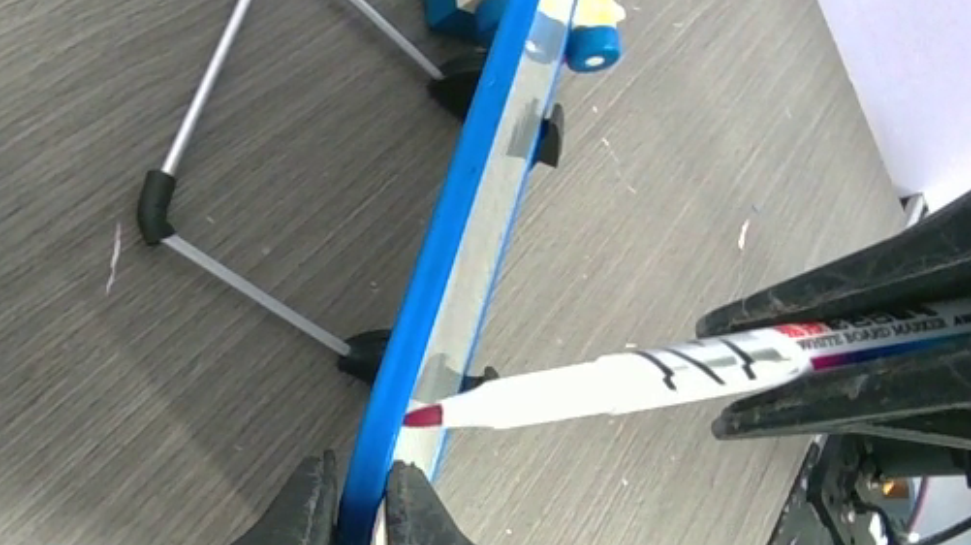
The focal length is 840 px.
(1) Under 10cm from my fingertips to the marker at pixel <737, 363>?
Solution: yes
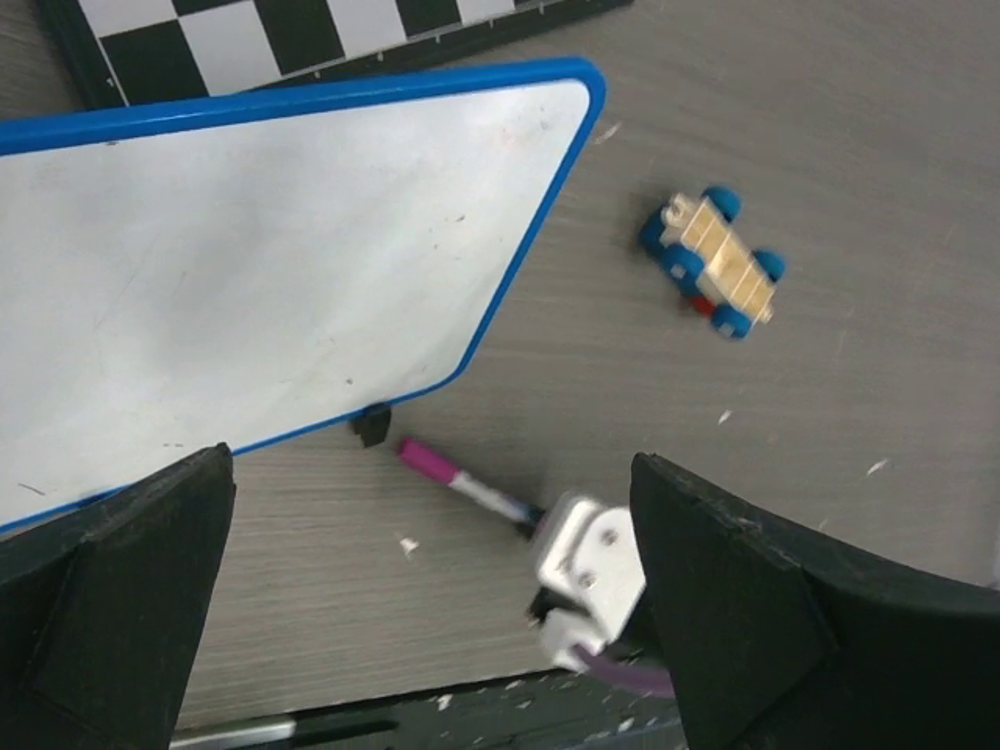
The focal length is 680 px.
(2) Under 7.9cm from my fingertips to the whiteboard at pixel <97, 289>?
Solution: no
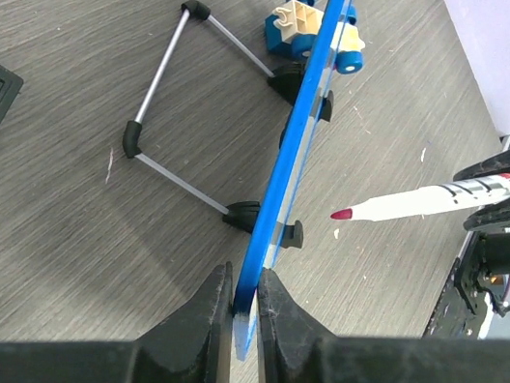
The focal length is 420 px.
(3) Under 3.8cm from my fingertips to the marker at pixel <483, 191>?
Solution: no
